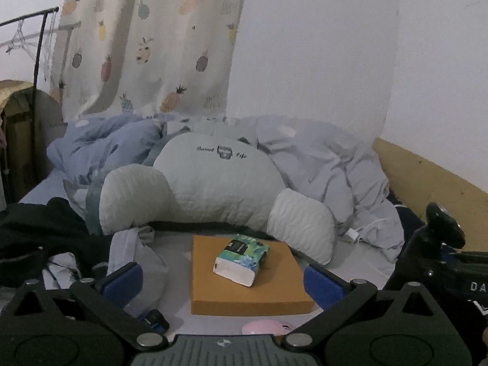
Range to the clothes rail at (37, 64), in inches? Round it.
34 in
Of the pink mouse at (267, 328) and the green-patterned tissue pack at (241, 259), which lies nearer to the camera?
The pink mouse
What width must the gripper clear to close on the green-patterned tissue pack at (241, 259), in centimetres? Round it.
9 cm
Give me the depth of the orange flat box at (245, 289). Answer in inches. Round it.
21 in
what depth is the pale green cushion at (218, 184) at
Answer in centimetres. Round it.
71 cm
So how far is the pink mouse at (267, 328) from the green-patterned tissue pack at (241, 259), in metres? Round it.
0.16 m
